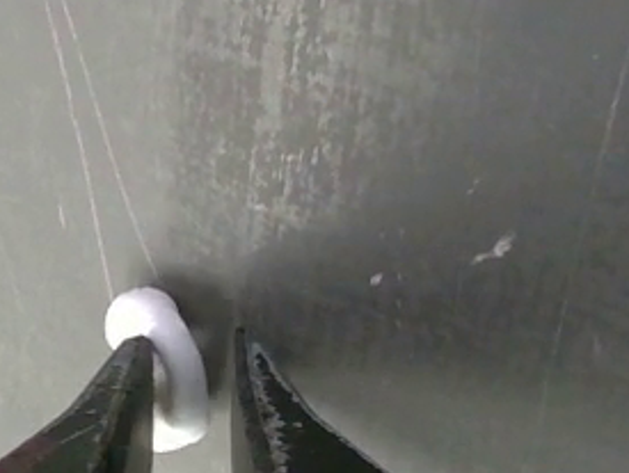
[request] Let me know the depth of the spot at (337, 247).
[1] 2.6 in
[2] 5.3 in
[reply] [2]
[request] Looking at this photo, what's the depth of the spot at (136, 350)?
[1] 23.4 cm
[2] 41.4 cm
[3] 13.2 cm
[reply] [3]
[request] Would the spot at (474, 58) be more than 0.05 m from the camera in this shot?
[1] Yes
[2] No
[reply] [1]
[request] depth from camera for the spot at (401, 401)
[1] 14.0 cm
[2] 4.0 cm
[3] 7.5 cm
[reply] [1]
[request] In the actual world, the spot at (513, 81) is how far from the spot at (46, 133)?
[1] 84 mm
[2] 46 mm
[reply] [1]
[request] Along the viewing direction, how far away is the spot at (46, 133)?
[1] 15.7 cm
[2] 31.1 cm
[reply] [1]
